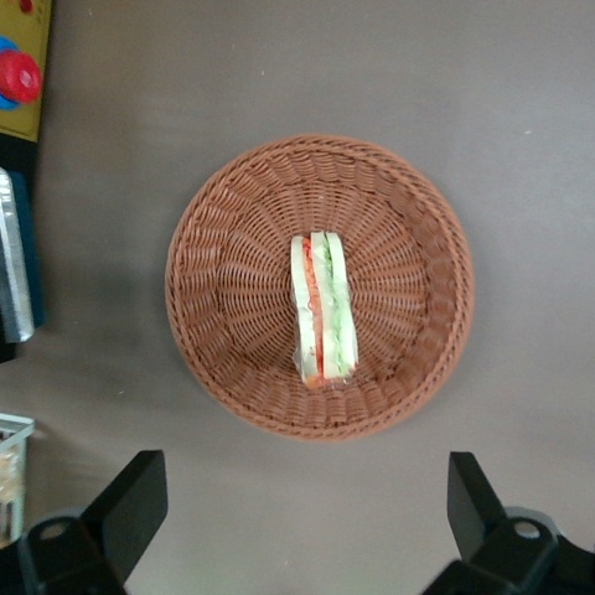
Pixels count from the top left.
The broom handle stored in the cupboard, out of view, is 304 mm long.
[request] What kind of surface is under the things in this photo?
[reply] They are on a plain, smooth grey surface.
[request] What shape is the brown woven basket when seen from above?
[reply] The brown woven basket is round.
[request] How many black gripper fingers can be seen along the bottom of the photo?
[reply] Two gripper fingers.
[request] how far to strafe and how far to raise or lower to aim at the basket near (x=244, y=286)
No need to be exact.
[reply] 9 centimeters to the left; 1 centimeter up.
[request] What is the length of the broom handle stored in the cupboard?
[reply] The broom handle is 304 mm long.
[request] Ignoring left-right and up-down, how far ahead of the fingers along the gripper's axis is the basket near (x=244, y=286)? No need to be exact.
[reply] ~35 centimeters.
